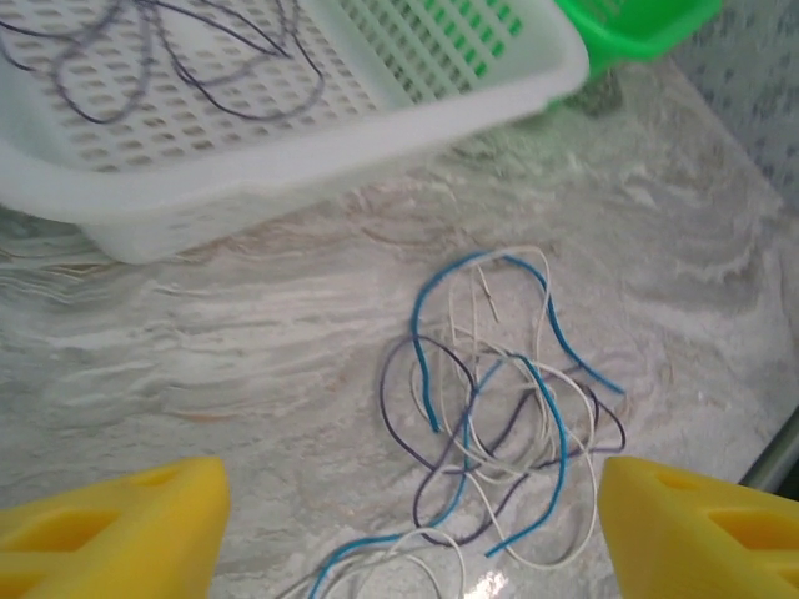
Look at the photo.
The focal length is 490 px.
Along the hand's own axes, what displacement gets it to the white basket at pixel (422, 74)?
right by 0.6 cm, up by 6.8 cm and forward by 26.2 cm
